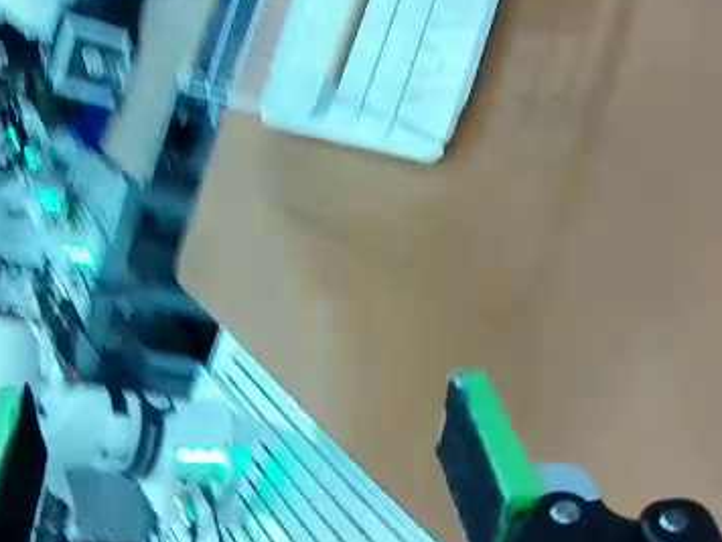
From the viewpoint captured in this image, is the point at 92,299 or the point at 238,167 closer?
the point at 238,167

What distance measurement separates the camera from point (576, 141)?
54.7 centimetres

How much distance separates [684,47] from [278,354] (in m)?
0.556

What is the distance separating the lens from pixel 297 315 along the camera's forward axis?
0.829 metres

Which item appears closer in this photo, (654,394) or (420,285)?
(654,394)

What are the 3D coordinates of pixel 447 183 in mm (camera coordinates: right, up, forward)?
(80, 79, 667)

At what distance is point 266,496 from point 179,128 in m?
1.294

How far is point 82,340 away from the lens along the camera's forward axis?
202.9 centimetres

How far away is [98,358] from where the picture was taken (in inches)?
80.20

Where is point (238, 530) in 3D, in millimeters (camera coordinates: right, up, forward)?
(-172, -387, 1032)

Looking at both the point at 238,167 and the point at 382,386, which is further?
the point at 238,167

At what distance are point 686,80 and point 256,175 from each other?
64.1cm

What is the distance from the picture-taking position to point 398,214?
71.5cm

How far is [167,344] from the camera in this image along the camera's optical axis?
87.07 inches

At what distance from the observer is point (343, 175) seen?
81.1cm

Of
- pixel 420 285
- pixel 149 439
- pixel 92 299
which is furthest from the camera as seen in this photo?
pixel 92 299

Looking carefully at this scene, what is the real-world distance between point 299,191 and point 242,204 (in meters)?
0.153

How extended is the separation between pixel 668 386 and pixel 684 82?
20.7 centimetres

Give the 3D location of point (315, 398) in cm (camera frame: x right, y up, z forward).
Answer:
(-4.6, -13.5, 76.6)

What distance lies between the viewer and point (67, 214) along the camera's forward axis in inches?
100.86

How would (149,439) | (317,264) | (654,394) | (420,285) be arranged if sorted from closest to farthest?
(654,394) < (420,285) < (317,264) < (149,439)

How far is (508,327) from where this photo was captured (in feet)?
1.877

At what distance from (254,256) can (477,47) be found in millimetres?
432
